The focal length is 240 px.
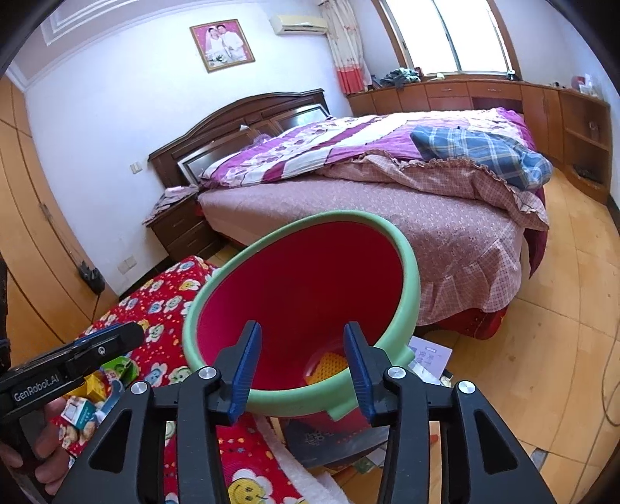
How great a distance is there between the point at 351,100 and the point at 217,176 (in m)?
2.368

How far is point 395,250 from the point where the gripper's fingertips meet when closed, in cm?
13.2

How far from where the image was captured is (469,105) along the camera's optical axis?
63.81 inches

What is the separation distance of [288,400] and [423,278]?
44.0cm

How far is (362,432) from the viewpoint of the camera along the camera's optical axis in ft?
0.961

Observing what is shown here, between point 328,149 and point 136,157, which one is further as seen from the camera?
point 136,157

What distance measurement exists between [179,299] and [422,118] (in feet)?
5.453

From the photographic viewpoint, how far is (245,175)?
1.343 metres

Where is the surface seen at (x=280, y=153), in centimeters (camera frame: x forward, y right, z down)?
(155.4, -16.8, -78.5)

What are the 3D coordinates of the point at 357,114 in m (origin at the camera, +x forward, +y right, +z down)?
(2.774, 0.728, -2.076)

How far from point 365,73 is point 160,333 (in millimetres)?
3528

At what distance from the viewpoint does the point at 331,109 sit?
2573 millimetres

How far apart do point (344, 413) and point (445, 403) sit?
0.097 metres

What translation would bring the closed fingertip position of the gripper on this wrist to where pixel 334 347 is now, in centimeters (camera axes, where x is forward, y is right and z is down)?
(26.8, 5.1, 10.5)

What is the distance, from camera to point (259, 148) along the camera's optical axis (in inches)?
66.62

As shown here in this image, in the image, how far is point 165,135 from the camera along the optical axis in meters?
1.582

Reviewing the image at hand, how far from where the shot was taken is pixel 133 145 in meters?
1.430

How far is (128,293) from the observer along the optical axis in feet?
5.584

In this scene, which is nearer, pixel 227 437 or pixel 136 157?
pixel 227 437

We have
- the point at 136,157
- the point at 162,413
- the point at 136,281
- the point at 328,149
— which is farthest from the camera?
the point at 136,281

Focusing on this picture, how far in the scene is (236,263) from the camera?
1.032 feet

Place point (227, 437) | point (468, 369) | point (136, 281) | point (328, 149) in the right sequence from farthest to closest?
1. point (136, 281)
2. point (328, 149)
3. point (468, 369)
4. point (227, 437)

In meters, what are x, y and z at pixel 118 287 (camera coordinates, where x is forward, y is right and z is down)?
(1.639, -1.639, 0.199)

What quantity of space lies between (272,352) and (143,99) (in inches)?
89.35

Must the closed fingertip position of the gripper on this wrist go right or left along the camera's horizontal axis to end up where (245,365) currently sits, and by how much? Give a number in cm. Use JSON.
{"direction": "left", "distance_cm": 2.5}

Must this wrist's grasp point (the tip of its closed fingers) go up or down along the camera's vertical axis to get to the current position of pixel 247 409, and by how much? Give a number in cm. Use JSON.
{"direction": "down", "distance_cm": 7.1}

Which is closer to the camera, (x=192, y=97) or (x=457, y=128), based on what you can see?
(x=457, y=128)
